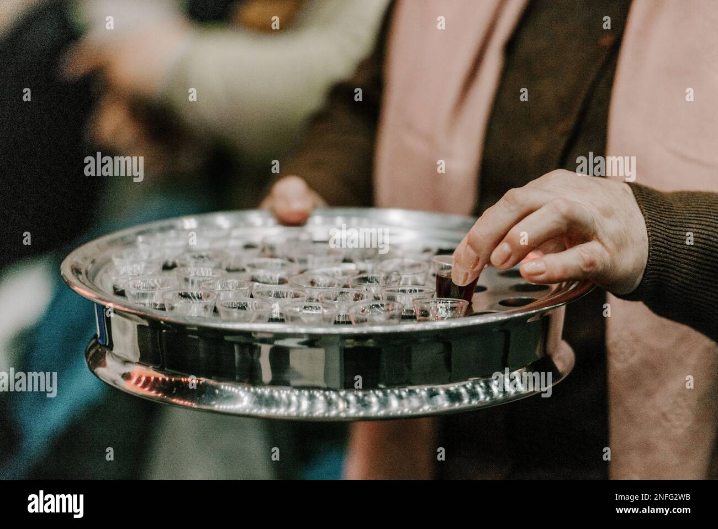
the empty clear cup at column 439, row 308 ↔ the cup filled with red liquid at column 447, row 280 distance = 3 cm
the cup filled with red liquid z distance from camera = 59 cm
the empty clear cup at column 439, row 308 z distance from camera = 57 cm
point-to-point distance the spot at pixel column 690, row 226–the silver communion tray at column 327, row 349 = 23 cm
